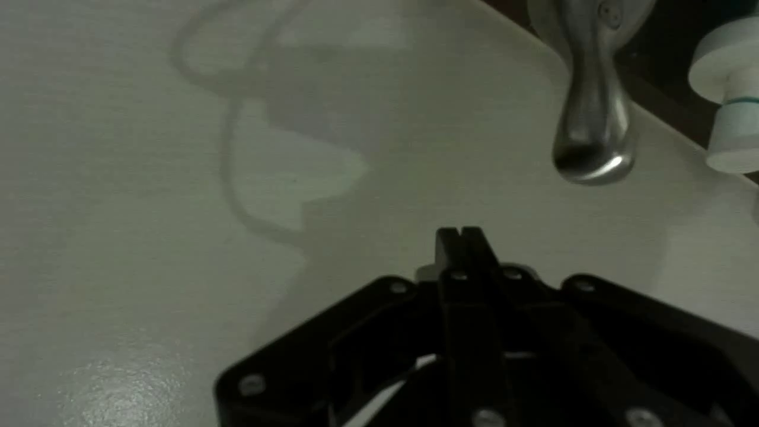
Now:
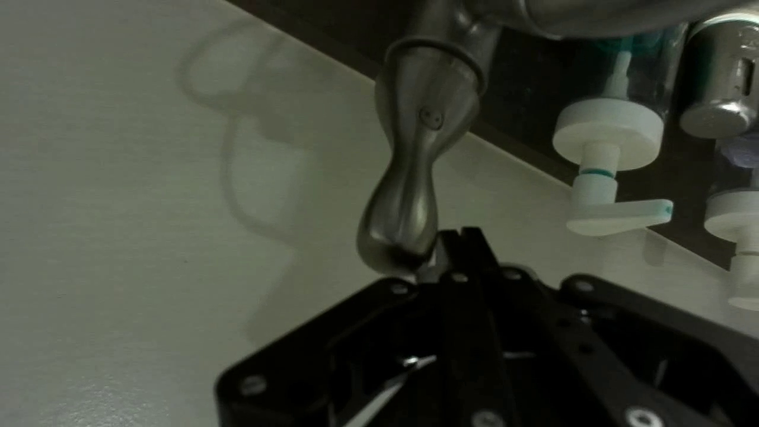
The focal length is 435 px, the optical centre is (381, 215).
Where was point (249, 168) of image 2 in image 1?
[356, 95]
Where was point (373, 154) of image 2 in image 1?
[481, 87]
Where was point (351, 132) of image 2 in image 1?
[459, 62]
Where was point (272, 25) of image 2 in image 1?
out of view
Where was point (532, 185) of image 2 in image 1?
[642, 130]
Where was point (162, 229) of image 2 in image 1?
[270, 153]
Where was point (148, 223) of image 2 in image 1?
[257, 146]
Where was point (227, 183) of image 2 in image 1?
[335, 109]
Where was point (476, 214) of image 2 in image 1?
hidden
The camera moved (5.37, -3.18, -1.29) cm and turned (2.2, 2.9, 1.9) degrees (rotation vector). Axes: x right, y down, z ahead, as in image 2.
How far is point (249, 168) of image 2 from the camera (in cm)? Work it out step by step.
Match in image 1: (356, 95)
Lens distortion: small
With the camera's turn undone = (356, 95) rotated by (-2.2, -2.9, -1.9) degrees = (331, 114)
Parallax in x = 331 - 249 = 82 px
Pixels from centre = 331 - 381 = -50 px
Depth = (focal length · move right - pixels from centre · move ahead) / parallax = (435 · 5.37 - (-50) · (-1.29)) / 82 = (2335.95 - 64.5) / 82 = 2271.45 / 82 = 27.7 cm
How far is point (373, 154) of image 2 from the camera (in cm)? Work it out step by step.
Match in image 1: (481, 87)
Lens distortion: small
With the camera's turn undone = (481, 87) rotated by (-2.2, -2.9, -1.9) degrees = (453, 103)
Parallax in x = 453 - 373 = 80 px
Pixels from centre = 453 - 381 = 72 px
Depth = (focal length · move right - pixels from centre · move ahead) / parallax = (435 · 5.37 - 72 · (-1.29)) / 80 = (2335.95 - (-92.88)) / 80 = 2428.83 / 80 = 30.4 cm
